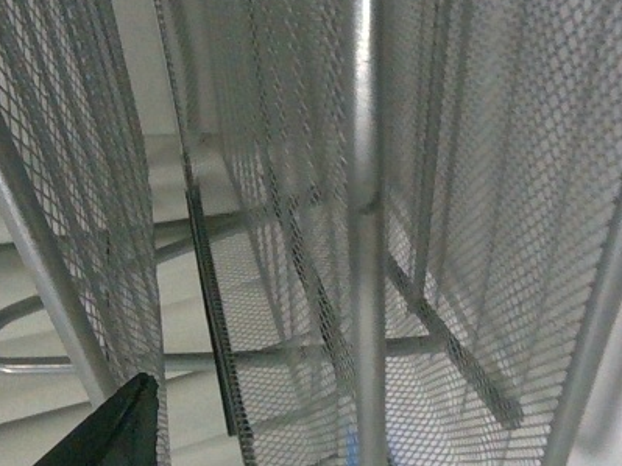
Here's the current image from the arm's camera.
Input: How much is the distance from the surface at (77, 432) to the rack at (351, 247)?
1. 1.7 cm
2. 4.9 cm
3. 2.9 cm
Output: 2
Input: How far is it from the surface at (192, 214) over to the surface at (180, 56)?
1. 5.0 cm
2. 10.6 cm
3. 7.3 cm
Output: 2
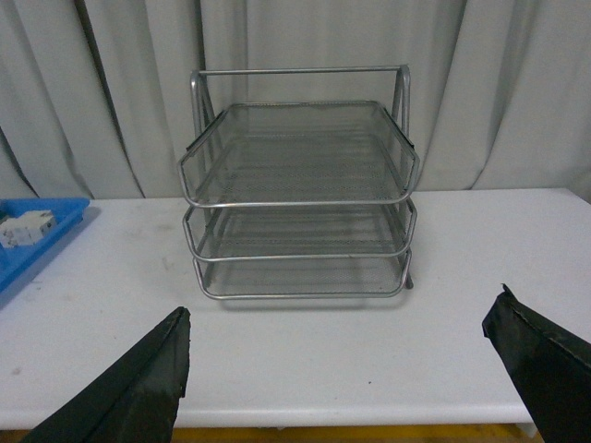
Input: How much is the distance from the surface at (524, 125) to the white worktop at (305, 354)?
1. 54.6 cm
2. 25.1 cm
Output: 1
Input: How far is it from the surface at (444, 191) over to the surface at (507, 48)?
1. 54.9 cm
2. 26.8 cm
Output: 2
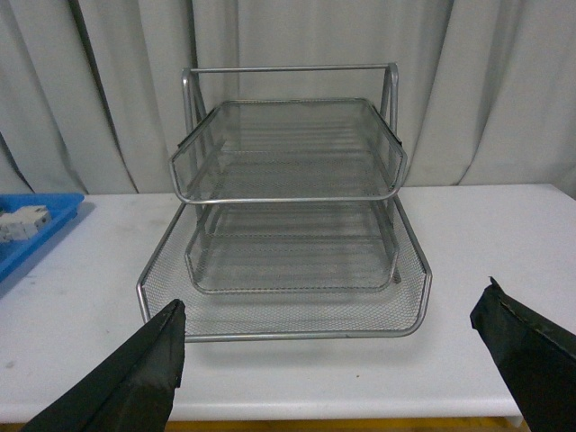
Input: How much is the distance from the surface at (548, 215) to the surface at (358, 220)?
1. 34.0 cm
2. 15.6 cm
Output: 1
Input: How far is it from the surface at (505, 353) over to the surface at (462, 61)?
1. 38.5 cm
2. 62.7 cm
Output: 2
